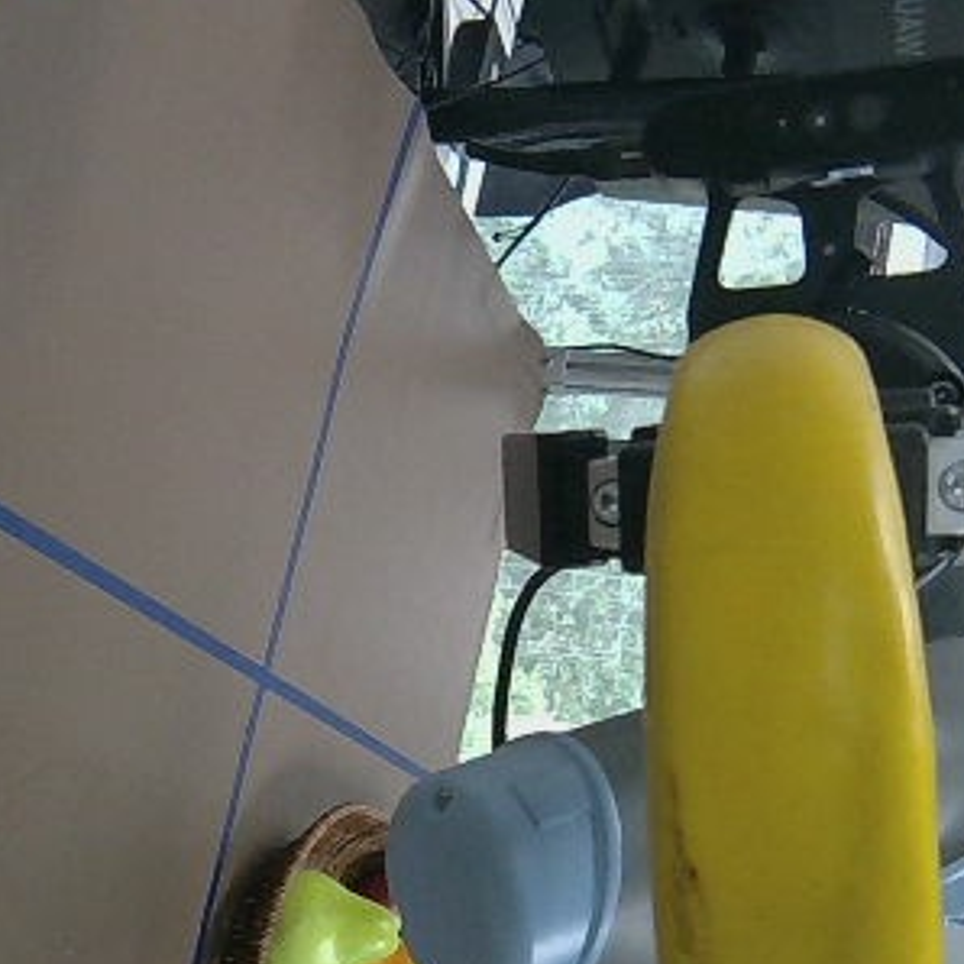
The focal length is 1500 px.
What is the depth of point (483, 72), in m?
1.306
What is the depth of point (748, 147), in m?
0.377
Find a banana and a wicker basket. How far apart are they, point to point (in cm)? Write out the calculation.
Banana: pixel (784, 661), depth ≈ 21.5 cm
Wicker basket: pixel (347, 845), depth ≈ 102.1 cm
Gap in the image plane ≈ 13.1 cm
Depth gap = 102.1 − 21.5 = 80.6 cm
Total distance = √(gap in the image plane² + depth gap²) = √(13.1² + 80.6²) = 81.7 cm
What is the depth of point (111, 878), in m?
0.795
